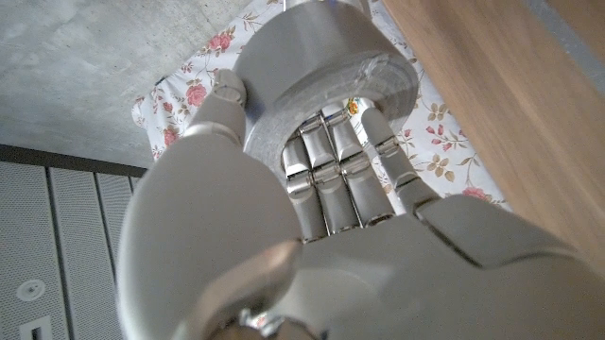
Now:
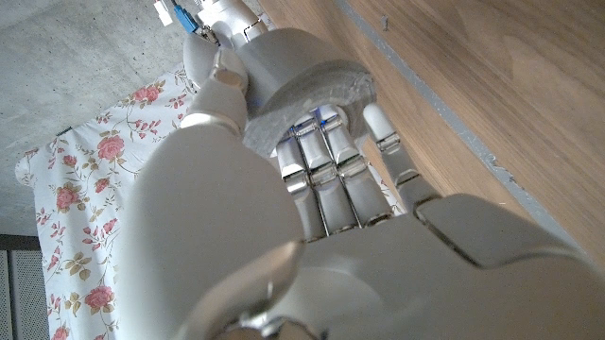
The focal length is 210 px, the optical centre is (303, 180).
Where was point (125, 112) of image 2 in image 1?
[204, 62]
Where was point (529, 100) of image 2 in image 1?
out of view
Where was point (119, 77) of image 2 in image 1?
[194, 26]
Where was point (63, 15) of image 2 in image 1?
out of view
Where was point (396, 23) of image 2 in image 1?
out of view
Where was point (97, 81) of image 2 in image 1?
[177, 32]
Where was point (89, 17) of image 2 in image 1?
out of view
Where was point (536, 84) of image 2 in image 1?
out of view
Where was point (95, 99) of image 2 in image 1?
[176, 50]
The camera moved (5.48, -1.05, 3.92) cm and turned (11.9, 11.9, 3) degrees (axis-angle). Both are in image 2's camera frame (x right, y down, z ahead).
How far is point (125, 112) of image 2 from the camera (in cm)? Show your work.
In image 1: (204, 62)
Lens distortion: small, but non-square pixels can throw off triangulation
Depth ≈ 67.2 cm
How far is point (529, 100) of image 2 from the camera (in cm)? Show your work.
In image 1: out of view, so can't triangulate
Depth ≈ 20.6 cm
